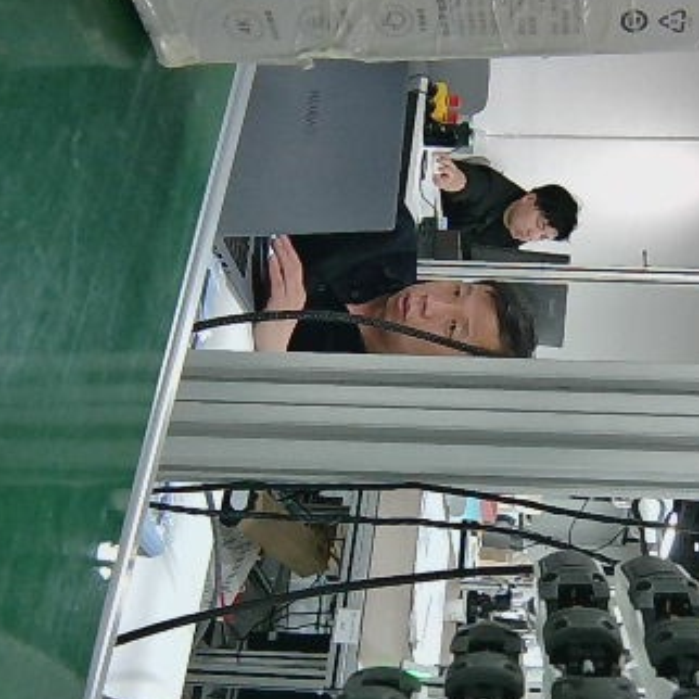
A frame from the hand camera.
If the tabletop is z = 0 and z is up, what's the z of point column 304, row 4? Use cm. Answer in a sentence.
Its height is 5.1 cm.
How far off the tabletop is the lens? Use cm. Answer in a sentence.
It's 11.9 cm up.
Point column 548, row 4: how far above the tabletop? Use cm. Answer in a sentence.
Its height is 11.9 cm.
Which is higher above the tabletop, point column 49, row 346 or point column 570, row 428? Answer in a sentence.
It's point column 570, row 428.
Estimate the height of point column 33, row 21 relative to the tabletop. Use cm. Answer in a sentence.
It's 0.0 cm up.
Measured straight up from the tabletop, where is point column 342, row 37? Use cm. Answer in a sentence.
Its height is 6.0 cm.
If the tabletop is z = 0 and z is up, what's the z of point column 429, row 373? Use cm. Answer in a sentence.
It's 6.6 cm up.
